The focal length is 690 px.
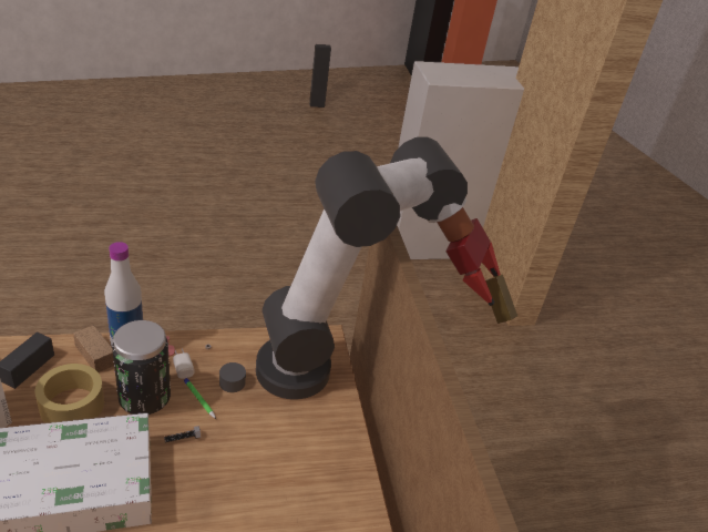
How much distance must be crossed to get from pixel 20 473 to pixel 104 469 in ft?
0.375

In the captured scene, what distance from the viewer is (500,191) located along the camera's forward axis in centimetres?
256.0

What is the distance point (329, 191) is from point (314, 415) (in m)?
0.413

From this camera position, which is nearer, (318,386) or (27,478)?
(27,478)

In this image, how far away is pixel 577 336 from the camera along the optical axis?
2521 millimetres

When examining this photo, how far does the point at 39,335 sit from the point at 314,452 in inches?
20.78

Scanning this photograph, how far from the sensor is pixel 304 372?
4.076 feet

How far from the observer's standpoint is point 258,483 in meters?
1.097

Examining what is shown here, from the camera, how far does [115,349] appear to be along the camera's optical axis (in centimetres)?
109.6

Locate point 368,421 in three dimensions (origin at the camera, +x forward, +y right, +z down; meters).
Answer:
(1.336, 0.028, 0.300)

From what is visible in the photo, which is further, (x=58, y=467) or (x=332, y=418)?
(x=332, y=418)

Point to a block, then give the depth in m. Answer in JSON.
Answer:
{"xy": [26, 359], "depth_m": 1.178}

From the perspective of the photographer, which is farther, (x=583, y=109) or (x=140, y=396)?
(x=583, y=109)

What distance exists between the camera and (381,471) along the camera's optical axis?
124.4 centimetres

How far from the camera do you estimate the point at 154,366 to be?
110.7 cm

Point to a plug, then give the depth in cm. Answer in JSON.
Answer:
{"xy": [183, 365], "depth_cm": 123.8}

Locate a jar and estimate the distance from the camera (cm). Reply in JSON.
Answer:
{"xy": [142, 367], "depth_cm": 109.5}

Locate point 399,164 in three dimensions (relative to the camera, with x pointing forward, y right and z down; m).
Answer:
(1.146, 0.075, -0.167)

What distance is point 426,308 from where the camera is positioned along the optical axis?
1.034 metres

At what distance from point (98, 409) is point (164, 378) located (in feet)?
0.403
